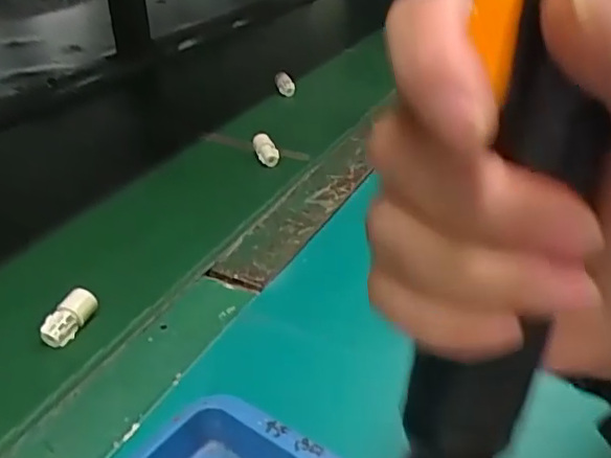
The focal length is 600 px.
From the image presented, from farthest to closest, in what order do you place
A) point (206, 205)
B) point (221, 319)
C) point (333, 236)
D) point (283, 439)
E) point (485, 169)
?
point (206, 205) → point (333, 236) → point (221, 319) → point (283, 439) → point (485, 169)

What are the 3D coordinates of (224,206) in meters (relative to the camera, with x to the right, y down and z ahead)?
(-0.083, -0.023, 0.619)

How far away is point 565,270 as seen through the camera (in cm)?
13.2

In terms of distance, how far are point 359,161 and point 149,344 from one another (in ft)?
1.007

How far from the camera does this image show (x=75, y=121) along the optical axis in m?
0.822

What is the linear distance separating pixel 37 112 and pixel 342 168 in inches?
17.30

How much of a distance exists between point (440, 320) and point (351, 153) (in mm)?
474

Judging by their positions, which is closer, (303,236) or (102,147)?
(303,236)

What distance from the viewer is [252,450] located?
31.5cm

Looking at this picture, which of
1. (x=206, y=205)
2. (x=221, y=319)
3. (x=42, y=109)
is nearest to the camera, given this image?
(x=221, y=319)

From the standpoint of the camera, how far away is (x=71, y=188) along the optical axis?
33.49 inches

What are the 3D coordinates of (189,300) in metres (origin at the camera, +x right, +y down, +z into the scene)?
(-0.082, 0.051, 0.426)

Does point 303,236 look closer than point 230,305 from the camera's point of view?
No

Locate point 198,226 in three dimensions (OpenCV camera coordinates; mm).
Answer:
(-110, -3, 616)

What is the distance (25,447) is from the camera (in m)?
0.322

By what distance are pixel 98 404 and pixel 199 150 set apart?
368 millimetres

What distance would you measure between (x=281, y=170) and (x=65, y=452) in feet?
1.192

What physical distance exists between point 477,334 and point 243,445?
0.686 ft

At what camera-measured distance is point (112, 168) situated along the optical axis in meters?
0.869

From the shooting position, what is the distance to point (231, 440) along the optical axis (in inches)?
12.59

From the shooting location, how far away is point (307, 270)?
462mm

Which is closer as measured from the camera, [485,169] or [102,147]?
[485,169]

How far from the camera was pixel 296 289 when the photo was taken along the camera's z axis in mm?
439
